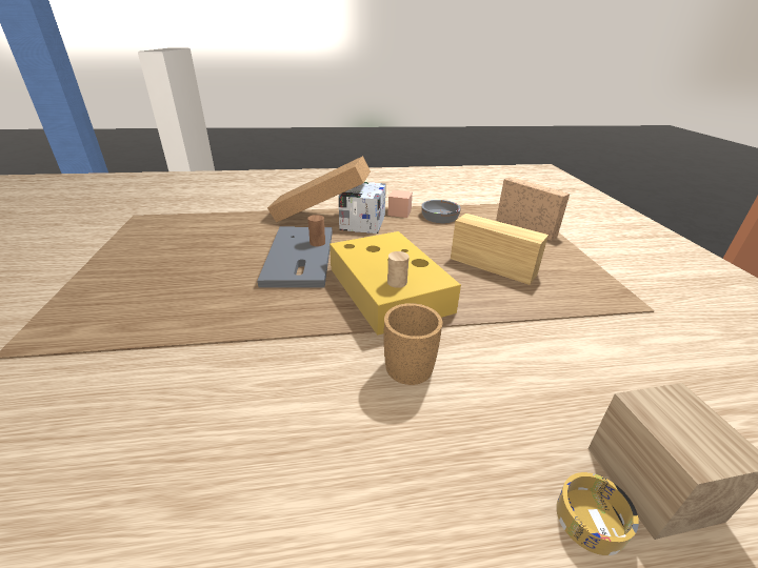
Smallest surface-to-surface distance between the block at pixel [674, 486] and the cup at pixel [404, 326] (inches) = 5.0
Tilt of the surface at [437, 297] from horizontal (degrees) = 89
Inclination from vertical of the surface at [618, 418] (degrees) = 0
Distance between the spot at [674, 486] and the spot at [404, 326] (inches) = 8.3
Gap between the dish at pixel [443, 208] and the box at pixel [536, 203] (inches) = 2.3
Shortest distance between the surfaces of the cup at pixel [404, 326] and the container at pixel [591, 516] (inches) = 4.9
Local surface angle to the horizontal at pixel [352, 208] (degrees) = 90
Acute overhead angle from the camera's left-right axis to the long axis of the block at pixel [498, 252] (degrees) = 36
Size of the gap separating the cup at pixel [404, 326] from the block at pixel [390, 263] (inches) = 1.0
